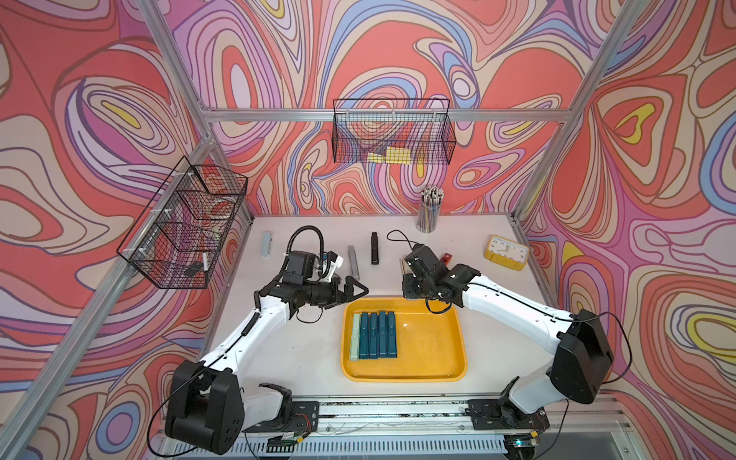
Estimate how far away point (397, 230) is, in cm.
66.1
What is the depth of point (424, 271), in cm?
64.8
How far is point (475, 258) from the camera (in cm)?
108.1
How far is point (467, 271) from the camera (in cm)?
59.4
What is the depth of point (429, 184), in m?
1.161
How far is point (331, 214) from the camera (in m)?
1.267
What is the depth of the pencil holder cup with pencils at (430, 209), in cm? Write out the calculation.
Endpoints: (424, 234), (435, 184)
Real size ≈ 20.8 cm
Size in pixels = √((435 - 424)² + (234 - 184)²) = 51 px
Focal length ≈ 280 px
Depth = focal length × real size / size in pixels = 280 × 20.8 / 51 = 114.2 cm
